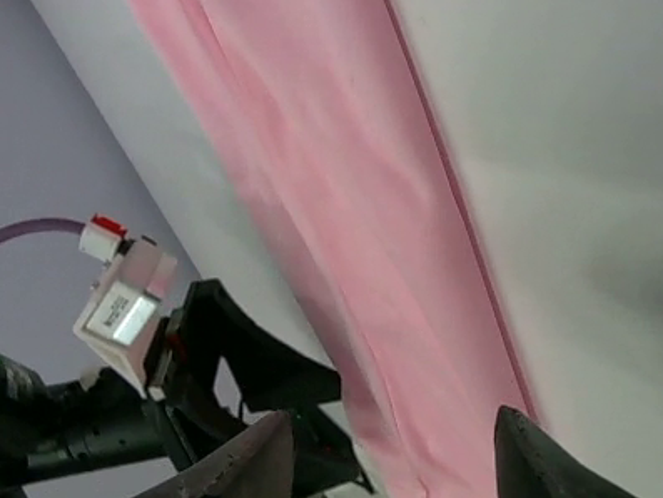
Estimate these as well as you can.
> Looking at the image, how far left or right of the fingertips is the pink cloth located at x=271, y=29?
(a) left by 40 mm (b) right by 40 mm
(a)
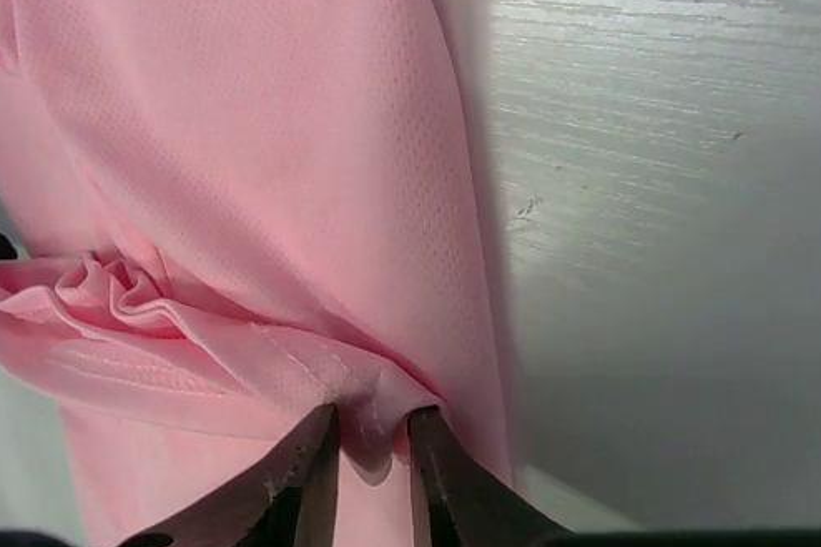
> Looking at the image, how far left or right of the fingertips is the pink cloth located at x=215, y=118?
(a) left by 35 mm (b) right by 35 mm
(a)
